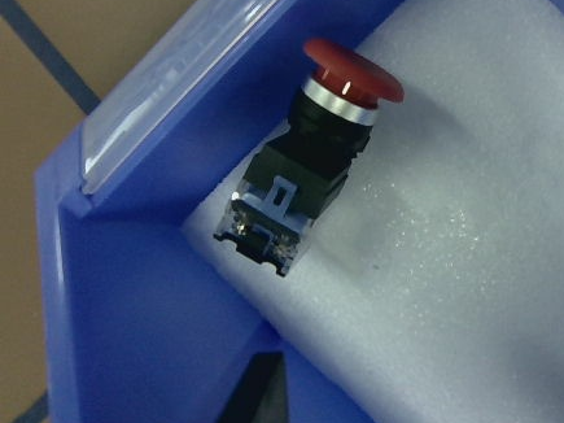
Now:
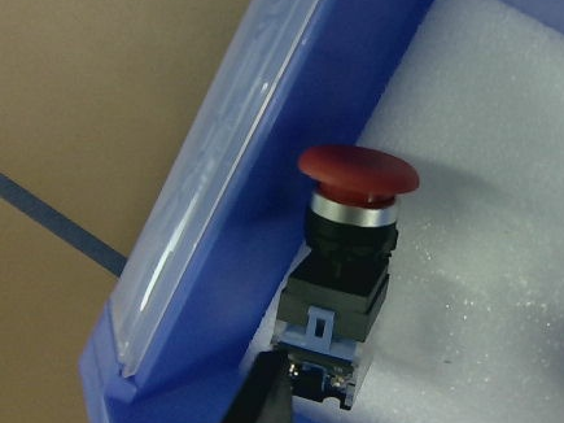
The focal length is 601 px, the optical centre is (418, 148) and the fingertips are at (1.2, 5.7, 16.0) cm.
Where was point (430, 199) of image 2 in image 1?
[403, 120]
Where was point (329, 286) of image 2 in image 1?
[299, 162]
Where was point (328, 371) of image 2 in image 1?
[274, 238]
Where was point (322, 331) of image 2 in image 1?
[280, 200]
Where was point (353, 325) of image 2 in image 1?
[310, 202]
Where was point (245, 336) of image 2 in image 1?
[197, 196]
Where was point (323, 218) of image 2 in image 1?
[311, 100]
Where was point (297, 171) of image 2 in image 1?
[299, 53]
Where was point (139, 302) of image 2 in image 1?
[113, 131]
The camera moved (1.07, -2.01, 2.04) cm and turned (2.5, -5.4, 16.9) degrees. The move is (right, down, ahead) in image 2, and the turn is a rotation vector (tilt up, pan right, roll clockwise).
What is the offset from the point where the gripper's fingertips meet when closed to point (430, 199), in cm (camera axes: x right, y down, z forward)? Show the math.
Match in image 1: (403, 120)
Lens distortion: small
With the camera's turn undone = (403, 120) rotated by (-2.5, 5.4, -16.9) degrees = (455, 143)
Disparity in y = 143 − 199 = -56 px
Pixels from centre = 143 − 148 = -5 px
Depth = (focal length × move down − pixels from centre × move ahead) ÷ disparity = (601 × (-2.01) − (-5) × 2.04) ÷ (-56) = (-1208.01 − (-10.2)) ÷ (-56) = -1197.81 ÷ (-56) = 21.4 cm
Right of the camera = (x − centre x) × depth ÷ focal length = (430 − 418) × 21.4 ÷ 601 = 0.4 cm
Down from the camera = (y − centre y) × depth ÷ focal length = (199 − 148) × 21.4 ÷ 601 = 1.8 cm
Offset = (right, down, depth) − fingertips = (0.4, 1.8, 21.4) − (1.2, 5.7, 16.0) = (-0.8, -3.9, 5.4) cm
If I closed now, would that point be between the fingertips? no
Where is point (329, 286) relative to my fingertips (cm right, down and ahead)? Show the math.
Match in image 1: (299, 162)
Lens distortion: small
With the camera's turn undone = (299, 162) rotated by (-2.5, 5.4, -16.9) degrees = (369, 213)
Disparity in y = 213 − 286 = -73 px
Pixels from centre = 213 − 148 = 65 px
Depth = (focal length × move down − pixels from centre × move ahead) ÷ disparity = (601 × (-2.01) − 65 × 2.04) ÷ (-73) = (-1208.01 − 132.6) ÷ (-73) = -1340.61 ÷ (-73) = 18.4 cm
Right of the camera = (x − centre x) × depth ÷ focal length = (329 − 418) × 18.4 ÷ 601 = -2.7 cm
Down from the camera = (y − centre y) × depth ÷ focal length = (286 − 148) × 18.4 ÷ 601 = 4.2 cm
Offset = (right, down, depth) − fingertips = (-2.7, 4.2, 18.4) − (1.2, 5.7, 16.0) = (-3.9, -1.5, 2.4) cm
If I closed now, would that point be between the fingertips? no
